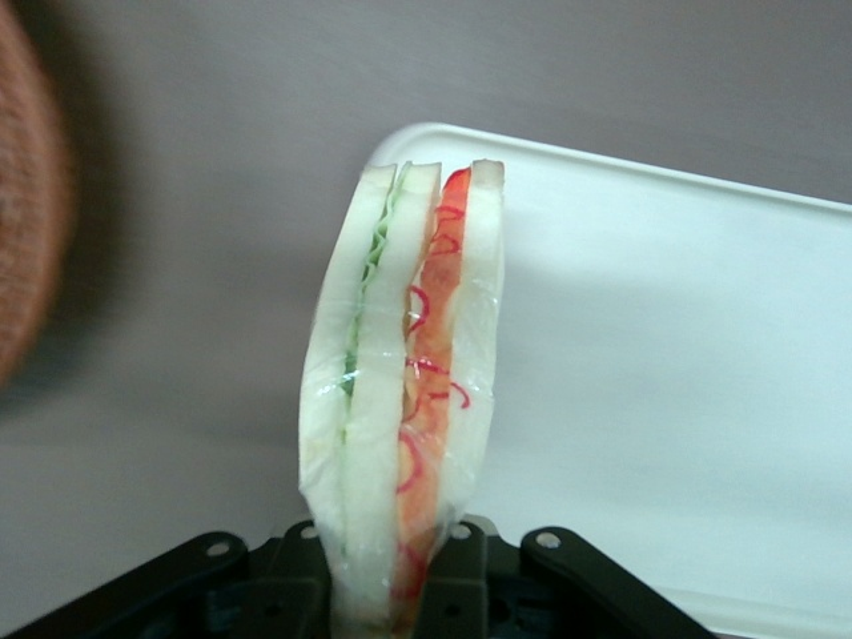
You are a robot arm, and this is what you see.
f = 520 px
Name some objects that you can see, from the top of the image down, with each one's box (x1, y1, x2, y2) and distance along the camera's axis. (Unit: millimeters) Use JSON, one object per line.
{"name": "brown wicker basket", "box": [0, 0, 72, 385], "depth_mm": 207}
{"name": "white tray", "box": [370, 124, 852, 639], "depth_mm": 292}

